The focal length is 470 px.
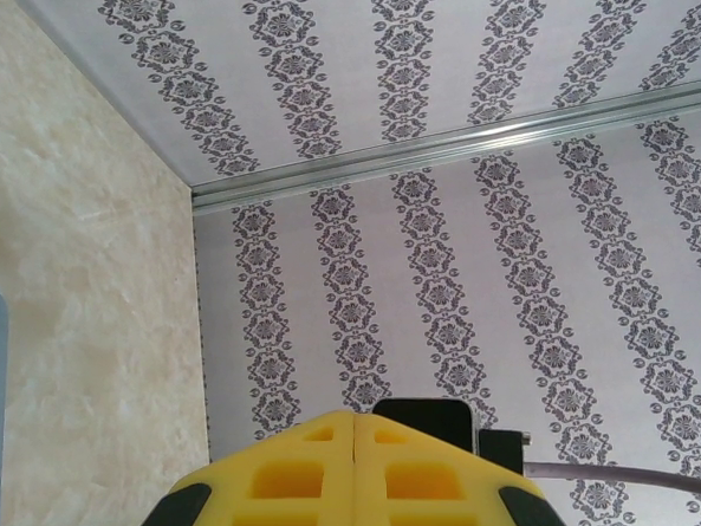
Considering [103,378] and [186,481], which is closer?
[186,481]

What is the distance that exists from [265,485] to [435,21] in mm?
574

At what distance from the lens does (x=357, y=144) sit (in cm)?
73.7

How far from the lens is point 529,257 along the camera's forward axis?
2.289 ft

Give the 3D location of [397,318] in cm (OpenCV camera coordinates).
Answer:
(7.0, 8.3, 69.1)

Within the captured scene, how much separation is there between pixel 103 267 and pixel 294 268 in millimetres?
335

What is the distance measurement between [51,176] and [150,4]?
7.97 inches

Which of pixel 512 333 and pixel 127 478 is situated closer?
pixel 127 478

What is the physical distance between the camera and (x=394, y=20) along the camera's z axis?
1.728 ft

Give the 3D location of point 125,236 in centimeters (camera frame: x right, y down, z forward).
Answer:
(-23.5, -2.7, 48.5)

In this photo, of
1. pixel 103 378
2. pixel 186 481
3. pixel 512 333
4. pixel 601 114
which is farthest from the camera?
pixel 601 114

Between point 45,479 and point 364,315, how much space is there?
45.5 cm

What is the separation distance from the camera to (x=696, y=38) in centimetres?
63.5

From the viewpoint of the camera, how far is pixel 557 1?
539mm

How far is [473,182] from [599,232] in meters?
0.203

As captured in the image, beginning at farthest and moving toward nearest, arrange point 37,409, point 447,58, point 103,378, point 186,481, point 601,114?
point 601,114
point 447,58
point 103,378
point 37,409
point 186,481

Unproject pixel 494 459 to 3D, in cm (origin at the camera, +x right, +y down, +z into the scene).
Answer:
(5.5, 7.5, 17.7)

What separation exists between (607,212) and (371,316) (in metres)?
0.393

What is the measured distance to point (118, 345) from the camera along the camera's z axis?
43.0 cm

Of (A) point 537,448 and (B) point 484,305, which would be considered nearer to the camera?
(A) point 537,448

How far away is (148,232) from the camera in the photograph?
1.763ft

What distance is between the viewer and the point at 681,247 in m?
0.677

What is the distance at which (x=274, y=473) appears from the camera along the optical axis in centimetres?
7.2
